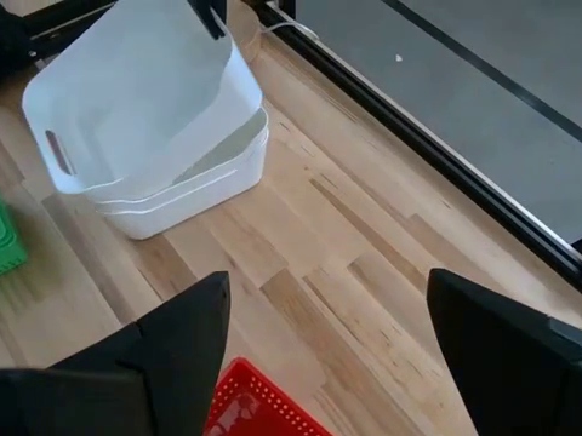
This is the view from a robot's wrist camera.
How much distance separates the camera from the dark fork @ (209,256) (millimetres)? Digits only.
No dark fork in view
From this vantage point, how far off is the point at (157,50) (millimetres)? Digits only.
422
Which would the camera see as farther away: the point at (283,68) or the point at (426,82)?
point at (426,82)
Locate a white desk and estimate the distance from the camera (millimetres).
Not in view
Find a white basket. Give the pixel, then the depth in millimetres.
(137,90), 434 mm
